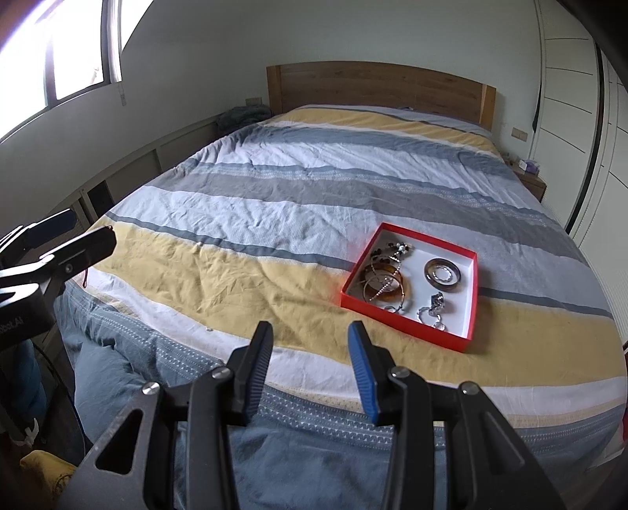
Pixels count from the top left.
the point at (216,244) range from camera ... 48.2 cm
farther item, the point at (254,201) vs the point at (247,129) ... the point at (247,129)
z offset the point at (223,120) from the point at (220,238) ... 118.8 cm
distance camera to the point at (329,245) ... 45.6 cm
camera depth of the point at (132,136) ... 104.5 cm
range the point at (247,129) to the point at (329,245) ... 120.1 cm
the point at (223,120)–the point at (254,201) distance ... 162.1 cm
